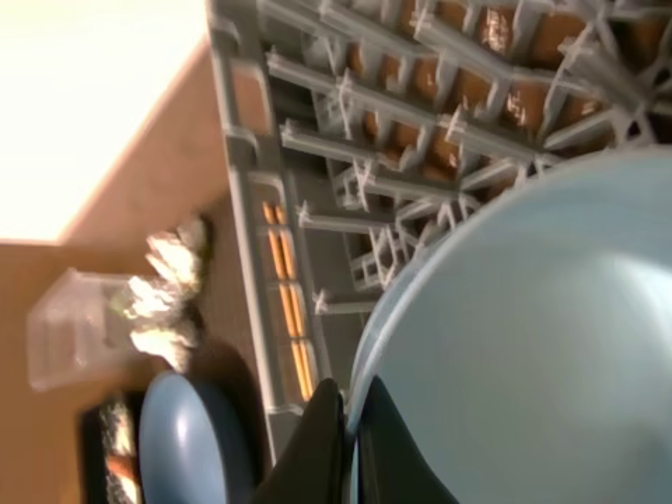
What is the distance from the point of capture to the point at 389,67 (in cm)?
32.9

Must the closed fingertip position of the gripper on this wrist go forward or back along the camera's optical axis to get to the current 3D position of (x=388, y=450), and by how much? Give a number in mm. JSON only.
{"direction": "back", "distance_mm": 32}

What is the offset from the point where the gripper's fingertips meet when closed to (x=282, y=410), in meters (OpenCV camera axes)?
(-0.033, 0.061, 0.179)

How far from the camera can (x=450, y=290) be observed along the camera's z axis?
0.374 ft

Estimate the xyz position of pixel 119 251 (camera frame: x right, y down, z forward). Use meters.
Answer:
(-0.367, -0.001, 0.774)

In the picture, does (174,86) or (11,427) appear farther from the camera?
(11,427)

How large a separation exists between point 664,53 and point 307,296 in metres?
0.234

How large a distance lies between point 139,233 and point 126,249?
0.062m

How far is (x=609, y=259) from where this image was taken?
123mm

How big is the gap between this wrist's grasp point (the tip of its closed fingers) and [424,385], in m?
0.031

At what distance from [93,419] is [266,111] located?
694mm

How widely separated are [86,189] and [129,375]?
40.3 centimetres

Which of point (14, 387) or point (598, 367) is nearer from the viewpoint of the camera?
point (598, 367)

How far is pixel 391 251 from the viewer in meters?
0.315

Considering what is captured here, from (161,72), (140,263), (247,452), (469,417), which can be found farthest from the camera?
(140,263)

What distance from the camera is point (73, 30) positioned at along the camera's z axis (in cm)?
51.3

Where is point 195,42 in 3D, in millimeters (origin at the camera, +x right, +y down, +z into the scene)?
(-173, -258, 557)

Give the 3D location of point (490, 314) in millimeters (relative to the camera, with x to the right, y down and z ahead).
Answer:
(42, 17, 121)

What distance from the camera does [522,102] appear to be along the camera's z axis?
0.847 ft

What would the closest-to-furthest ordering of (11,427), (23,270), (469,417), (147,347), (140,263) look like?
1. (469,417)
2. (147,347)
3. (140,263)
4. (11,427)
5. (23,270)

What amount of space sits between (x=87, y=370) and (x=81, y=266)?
13.39 inches

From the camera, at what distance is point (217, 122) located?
0.528m

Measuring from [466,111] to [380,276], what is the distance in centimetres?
12.3

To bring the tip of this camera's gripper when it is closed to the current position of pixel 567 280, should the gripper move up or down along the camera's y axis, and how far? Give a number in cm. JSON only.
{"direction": "up", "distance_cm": 2.6}

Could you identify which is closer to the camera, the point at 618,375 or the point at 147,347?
the point at 618,375

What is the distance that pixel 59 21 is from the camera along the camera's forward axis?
499mm

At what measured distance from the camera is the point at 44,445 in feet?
3.323
